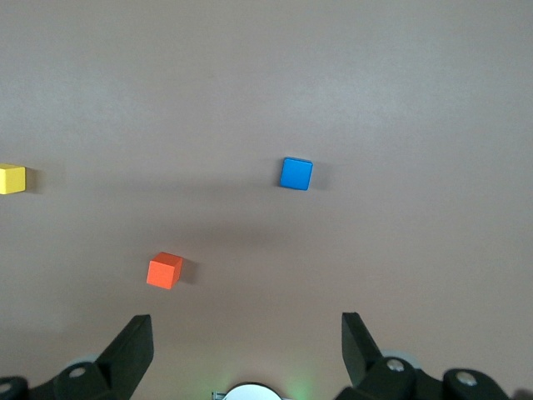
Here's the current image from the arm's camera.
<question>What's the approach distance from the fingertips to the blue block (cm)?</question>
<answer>The gripper's remaining advance to be level with the blue block is 40.4 cm.</answer>
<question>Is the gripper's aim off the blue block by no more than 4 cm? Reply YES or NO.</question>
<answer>NO</answer>
